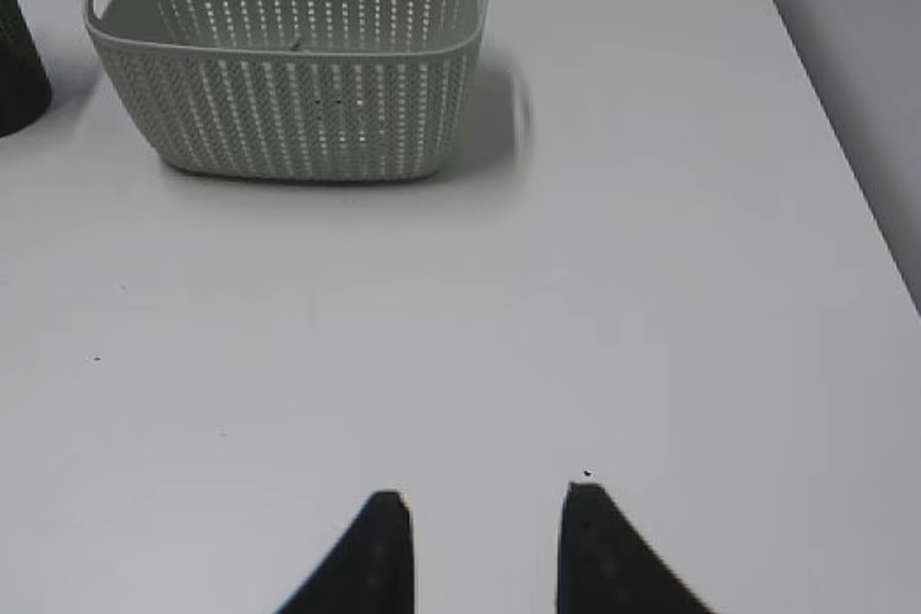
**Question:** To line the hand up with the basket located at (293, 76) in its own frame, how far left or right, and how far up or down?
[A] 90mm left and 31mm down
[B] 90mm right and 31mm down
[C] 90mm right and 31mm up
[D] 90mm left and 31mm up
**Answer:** D

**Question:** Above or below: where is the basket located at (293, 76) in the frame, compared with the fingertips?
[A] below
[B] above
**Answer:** B

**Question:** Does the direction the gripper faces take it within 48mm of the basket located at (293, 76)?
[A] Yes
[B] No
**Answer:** B

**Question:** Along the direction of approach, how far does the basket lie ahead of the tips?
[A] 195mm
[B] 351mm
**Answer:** B

